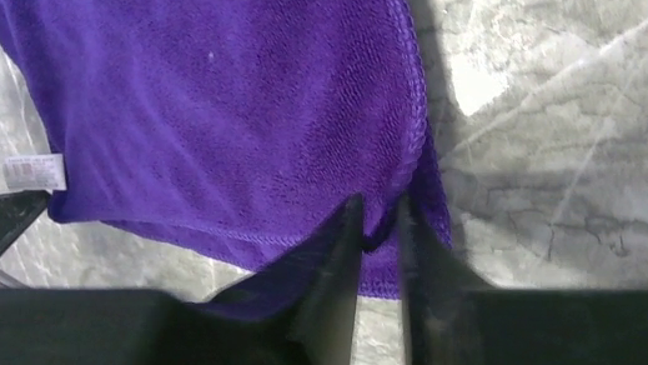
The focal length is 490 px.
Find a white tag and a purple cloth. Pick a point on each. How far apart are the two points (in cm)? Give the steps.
White tag: at (28, 173), depth ≈ 30.1 cm
Purple cloth: at (200, 14), depth ≈ 17.4 cm
Offset across the image ≈ 17.1 cm
Depth offset = 30.1 − 17.4 = 12.7 cm
Straight-line distance = √(offset across the image² + depth offset²) = √(17.1² + 12.7²) = 21.3 cm
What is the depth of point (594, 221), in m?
0.13
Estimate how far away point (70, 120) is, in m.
0.27
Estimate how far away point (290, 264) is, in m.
0.09
